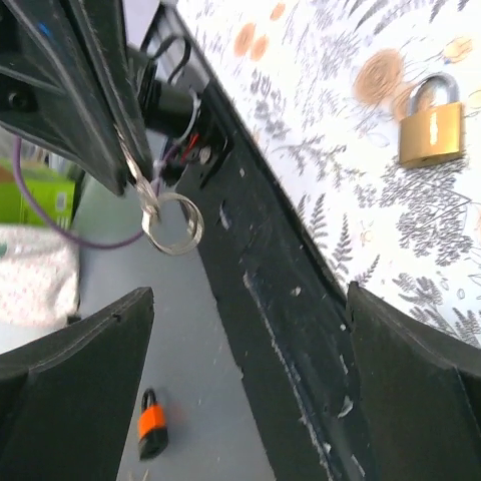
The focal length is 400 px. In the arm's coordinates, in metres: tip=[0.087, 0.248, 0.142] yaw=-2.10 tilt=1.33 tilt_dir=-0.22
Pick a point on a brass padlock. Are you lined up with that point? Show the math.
Brass padlock: pixel (430, 139)
Spot straight below the gripper: (424, 321)
Error right in the picture ≈ 0.026 m
Error up in the picture ≈ 0.101 m
Picture right, in the arm's axes = (cos(yaw), sin(yaw)) = (cos(-2.10), sin(-2.10)) = (-0.505, -0.863)
Picture up, in the arm's axes = (-sin(yaw), cos(yaw)) = (0.863, -0.505)
Move = error right · picture right + error up · picture up = 0.026 · (-0.505, -0.863) + 0.101 · (0.863, -0.505) = (0.074, -0.073) m
New position = tip + move = (0.087, 0.248) + (0.074, -0.073) = (0.161, 0.175) m
Distance to move = √(0.074² + (-0.073)²) = 0.104 m
Lined up (within 0.02 m)? 0.104 ≥ 0.02, so no
